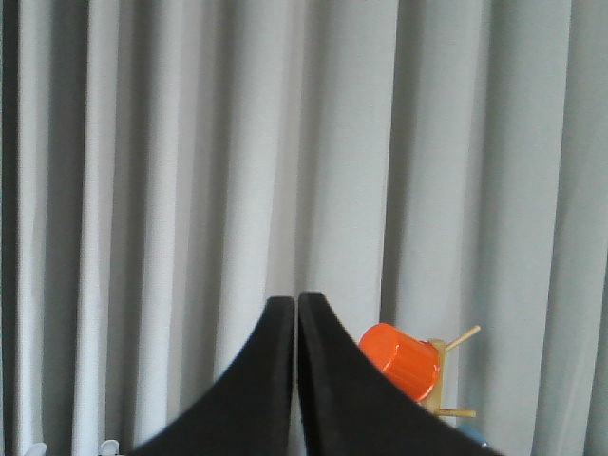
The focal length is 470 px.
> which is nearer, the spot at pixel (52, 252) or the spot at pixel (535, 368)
The spot at pixel (52, 252)
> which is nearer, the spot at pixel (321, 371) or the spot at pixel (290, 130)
The spot at pixel (321, 371)
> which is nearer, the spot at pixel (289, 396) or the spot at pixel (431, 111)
The spot at pixel (289, 396)
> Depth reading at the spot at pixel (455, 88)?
Around 0.67 m
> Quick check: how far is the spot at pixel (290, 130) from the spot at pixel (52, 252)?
Around 0.34 m
